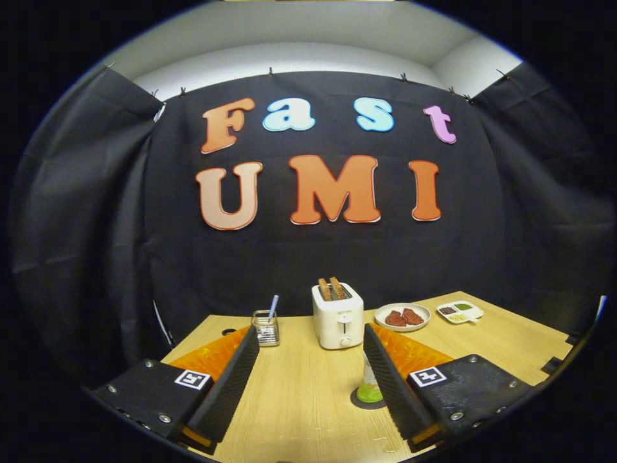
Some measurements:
Could you tell me how far apart the cup located at (266, 328) and the spot at (431, 371) really are, in cm? Just the number.

52.2

Could you tell me how far apart the spot at (260, 137) and the small tray located at (459, 312) really are, in cm? Just the number.

106.3

Could you tell me how far apart the spot at (386, 366) and the spot at (336, 122) really are, in cm? Just the number.

92.5

Could you tell me how far apart the spot at (390, 229) and the spot at (364, 244) really are, in cm? Just the number.

12.8

Which is at a greater distance from the camera, the spot at (390, 229) or the small tray located at (459, 312)?

spot at (390, 229)

Would you say the cup located at (266, 328) sits under 84 cm away from the camera? Reply YES or NO.

YES

I want to know how far the spot at (342, 328) is from the camera. Answer in cm. Just the number.

45.8

From the camera, how far is the spot at (431, 371), in cm? Just the number.

6.2

